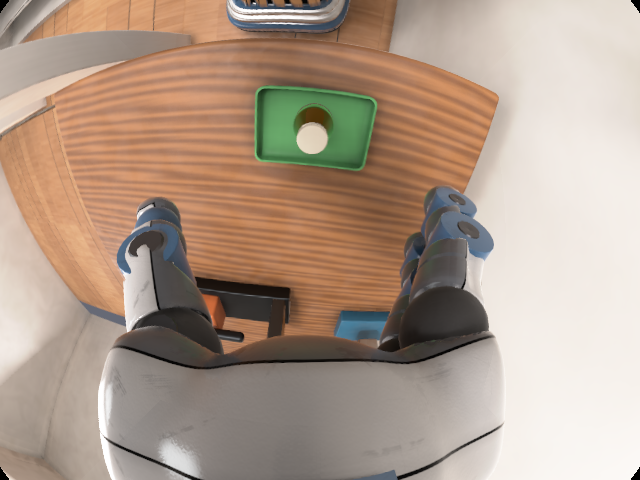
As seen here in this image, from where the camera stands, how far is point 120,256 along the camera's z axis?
0.205 ft

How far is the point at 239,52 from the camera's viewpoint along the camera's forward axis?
0.19 m

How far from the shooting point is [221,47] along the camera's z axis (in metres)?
0.18

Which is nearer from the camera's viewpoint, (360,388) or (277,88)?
(360,388)

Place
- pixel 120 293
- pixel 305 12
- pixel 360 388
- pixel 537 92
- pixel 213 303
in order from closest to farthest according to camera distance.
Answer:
pixel 360 388 → pixel 537 92 → pixel 213 303 → pixel 305 12 → pixel 120 293

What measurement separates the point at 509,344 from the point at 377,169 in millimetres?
303

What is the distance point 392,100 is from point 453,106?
0.264 feet

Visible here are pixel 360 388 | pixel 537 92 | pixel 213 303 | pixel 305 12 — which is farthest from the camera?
pixel 305 12

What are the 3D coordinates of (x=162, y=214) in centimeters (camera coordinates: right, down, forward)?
(-6.8, -1.1, 8.7)

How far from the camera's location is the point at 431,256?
0.222 feet

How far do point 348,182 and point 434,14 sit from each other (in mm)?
613

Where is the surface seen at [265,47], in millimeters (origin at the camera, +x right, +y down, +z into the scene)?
(-58, -204, 188)

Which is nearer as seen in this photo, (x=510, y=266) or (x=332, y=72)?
(x=332, y=72)

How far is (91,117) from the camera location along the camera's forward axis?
0.20 m

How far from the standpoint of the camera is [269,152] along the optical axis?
27.0cm

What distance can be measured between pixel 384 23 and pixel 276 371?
3.889 ft

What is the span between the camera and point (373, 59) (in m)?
0.20

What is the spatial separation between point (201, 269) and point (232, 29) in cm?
102.7

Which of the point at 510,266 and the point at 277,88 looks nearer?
the point at 277,88

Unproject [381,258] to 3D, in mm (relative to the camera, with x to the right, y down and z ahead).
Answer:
(105, 32, 394)

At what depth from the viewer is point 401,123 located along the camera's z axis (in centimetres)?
24.6

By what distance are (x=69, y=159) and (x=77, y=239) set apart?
2.36 m

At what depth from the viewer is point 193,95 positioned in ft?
0.71
